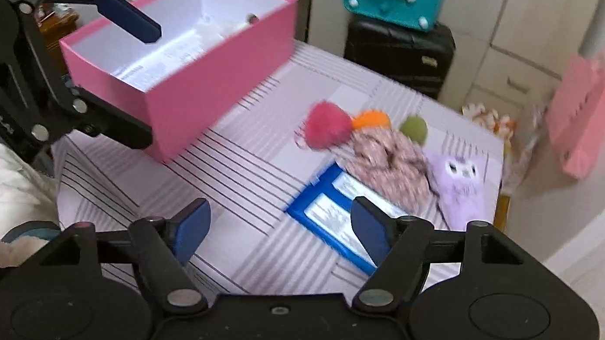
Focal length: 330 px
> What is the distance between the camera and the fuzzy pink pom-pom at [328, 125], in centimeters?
Maybe 36.6 centimeters.
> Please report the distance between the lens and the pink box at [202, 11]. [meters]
0.555 meters.
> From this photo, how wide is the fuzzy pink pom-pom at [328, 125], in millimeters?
Close to 56 millimeters.
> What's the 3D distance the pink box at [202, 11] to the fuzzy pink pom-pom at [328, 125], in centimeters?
I'd say 34.7 centimeters.
